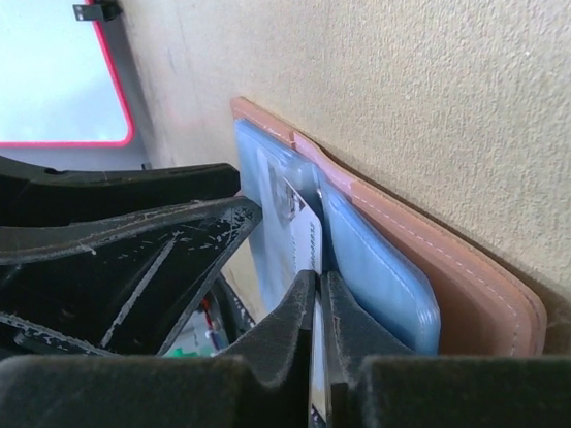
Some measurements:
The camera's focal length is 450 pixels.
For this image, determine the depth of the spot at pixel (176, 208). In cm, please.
Approximately 17.4 centimeters.
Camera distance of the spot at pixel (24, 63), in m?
Approximately 0.481 meters.
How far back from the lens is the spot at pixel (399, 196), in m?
Approximately 0.109 meters.
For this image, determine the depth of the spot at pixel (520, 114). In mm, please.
Approximately 69 millimeters.
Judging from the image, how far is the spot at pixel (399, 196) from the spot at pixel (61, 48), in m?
Approximately 0.452 meters.
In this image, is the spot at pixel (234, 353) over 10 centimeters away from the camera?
No.
